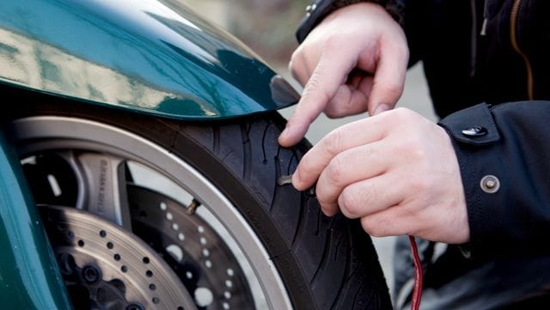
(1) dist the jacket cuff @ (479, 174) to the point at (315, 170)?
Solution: 0.140 metres.
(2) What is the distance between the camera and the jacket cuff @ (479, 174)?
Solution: 1.046 metres.
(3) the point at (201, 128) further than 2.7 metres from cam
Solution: No.
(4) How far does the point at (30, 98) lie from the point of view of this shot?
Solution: 1.111 metres.
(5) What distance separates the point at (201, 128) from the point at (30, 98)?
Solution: 0.161 metres.
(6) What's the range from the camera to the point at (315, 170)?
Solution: 1.059 metres.
